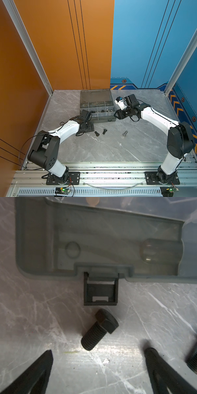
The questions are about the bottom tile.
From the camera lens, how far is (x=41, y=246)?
110 millimetres

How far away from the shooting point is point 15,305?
0.114 m

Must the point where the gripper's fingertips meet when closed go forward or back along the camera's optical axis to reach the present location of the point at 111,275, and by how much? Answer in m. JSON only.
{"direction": "back", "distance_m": 0.018}

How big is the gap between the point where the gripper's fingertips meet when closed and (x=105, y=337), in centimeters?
3.5

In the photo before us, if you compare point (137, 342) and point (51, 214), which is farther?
point (137, 342)

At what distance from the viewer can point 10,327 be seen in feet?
0.380

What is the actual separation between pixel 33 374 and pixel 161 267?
0.146m

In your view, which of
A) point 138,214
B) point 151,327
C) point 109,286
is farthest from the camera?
point 151,327

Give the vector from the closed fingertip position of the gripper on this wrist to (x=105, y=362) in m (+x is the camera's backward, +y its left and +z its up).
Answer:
(-0.038, -0.008, -0.026)

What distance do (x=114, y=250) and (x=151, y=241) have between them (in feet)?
0.140

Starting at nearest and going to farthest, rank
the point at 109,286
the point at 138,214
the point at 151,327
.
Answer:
the point at 109,286
the point at 138,214
the point at 151,327

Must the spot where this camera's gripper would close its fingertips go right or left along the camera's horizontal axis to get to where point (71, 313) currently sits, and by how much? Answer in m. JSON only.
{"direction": "left", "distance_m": 0.030}

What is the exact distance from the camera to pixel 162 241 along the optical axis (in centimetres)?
12.1

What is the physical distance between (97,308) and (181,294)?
0.346ft

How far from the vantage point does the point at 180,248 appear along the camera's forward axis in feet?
0.401

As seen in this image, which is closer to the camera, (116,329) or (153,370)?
(153,370)

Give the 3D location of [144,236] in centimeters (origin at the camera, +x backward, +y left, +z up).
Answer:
(-11.9, -5.0, 6.1)

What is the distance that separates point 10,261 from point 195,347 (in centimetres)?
23.8

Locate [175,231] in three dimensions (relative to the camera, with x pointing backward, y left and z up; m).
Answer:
(-0.122, -0.087, 0.068)

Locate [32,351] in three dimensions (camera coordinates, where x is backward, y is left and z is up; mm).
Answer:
(-121, 71, -57)

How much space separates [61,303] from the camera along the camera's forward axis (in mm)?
119

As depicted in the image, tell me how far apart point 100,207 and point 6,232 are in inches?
3.64

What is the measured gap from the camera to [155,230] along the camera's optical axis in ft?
0.391

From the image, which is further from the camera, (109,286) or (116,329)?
(116,329)

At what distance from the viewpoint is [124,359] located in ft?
0.444

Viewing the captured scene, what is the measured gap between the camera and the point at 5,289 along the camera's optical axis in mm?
111
